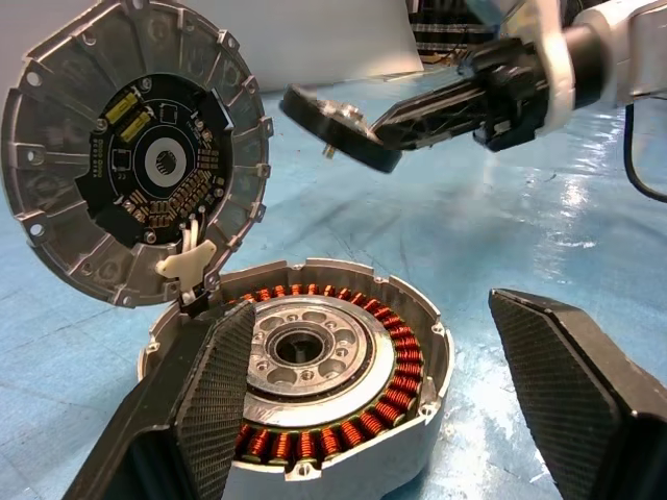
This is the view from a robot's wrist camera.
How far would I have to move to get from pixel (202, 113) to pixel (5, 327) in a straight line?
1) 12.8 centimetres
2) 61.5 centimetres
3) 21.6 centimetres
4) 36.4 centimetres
1) 12.8 centimetres
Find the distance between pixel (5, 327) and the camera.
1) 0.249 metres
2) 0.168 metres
2) 0.168 metres
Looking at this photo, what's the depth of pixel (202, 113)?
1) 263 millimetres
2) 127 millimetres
2) 127 millimetres
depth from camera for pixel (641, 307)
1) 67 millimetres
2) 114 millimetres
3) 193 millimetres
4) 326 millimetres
3) 193 millimetres
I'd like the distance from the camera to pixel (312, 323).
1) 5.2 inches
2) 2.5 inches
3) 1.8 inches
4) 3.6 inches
1) 5.2 inches
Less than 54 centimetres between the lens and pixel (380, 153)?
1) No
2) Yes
2) Yes
